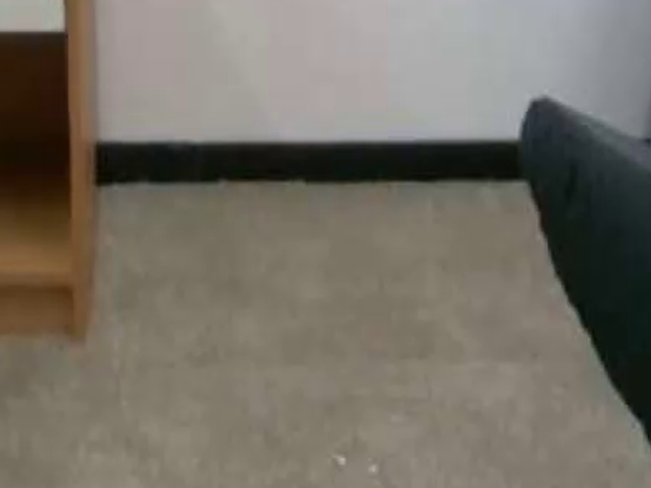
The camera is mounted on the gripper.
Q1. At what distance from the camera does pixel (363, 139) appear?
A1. It's roughly 124.3cm from the lens.

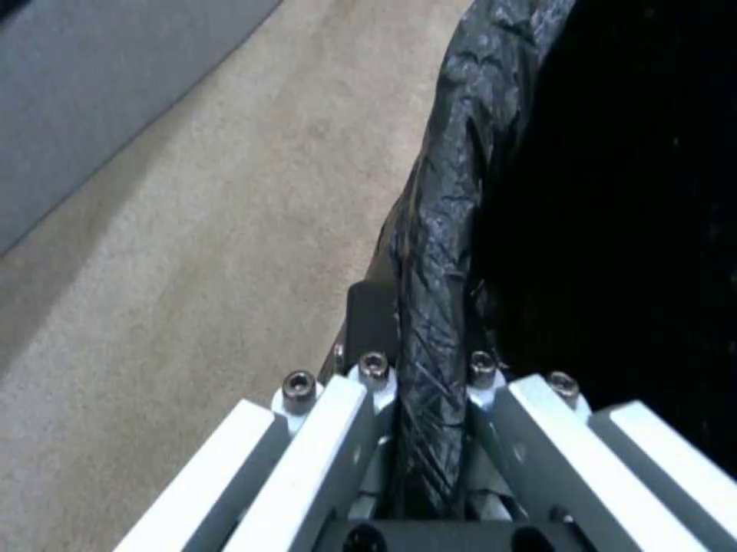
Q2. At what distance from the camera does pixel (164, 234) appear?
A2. It's roughly 49.8cm from the lens.

